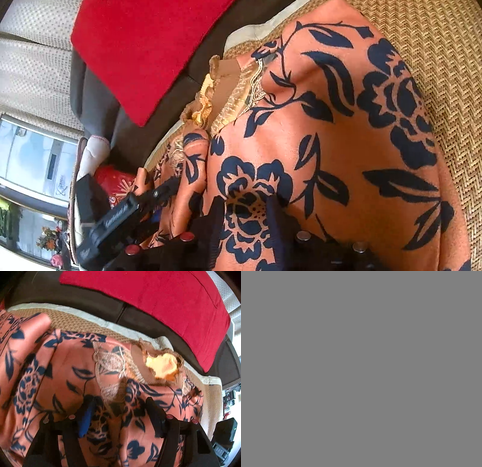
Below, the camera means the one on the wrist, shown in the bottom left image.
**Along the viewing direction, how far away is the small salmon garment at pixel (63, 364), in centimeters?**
roughly 10.0 centimeters

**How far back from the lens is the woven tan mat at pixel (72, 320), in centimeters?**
roughly 15.2 centimeters

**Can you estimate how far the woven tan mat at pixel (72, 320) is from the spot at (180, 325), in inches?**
roughly 13.4 inches

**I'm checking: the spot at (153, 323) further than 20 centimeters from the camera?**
yes

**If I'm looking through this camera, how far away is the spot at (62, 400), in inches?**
roughly 3.3 inches

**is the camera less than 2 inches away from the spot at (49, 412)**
no

